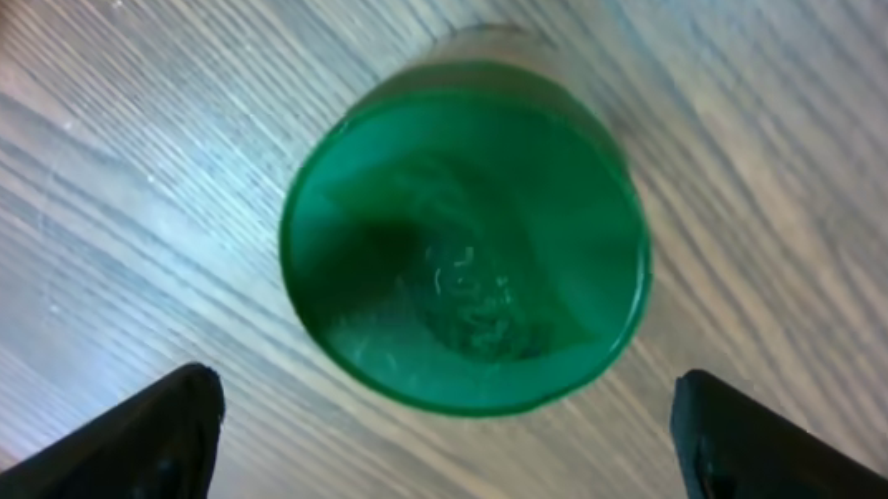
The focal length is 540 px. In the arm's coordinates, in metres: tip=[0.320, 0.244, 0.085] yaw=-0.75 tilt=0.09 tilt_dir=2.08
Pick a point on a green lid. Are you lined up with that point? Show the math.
Green lid: at (423, 325)
Spot straight below the gripper: (458, 381)
Offset right in the image ≈ -0.007 m
Offset up in the image ≈ 0.012 m
Image right, in the arm's axes = (cos(yaw), sin(yaw)) = (cos(-0.75), sin(-0.75)) = (0.732, -0.682)
Image up, in the arm's axes = (-sin(yaw), cos(yaw)) = (0.682, 0.732)
Move = offset right × image right + offset up × image up = -0.007 × (0.732, -0.682) + 0.012 × (0.682, 0.732) = (0.003, 0.014) m
Goal = tip + move = (0.320, 0.244) + (0.003, 0.014) = (0.323, 0.258) m
Distance to move = √(0.003² + 0.014²) = 0.014 m
Lined up (within 0.02 m)? 0.014 < 0.02, so yes
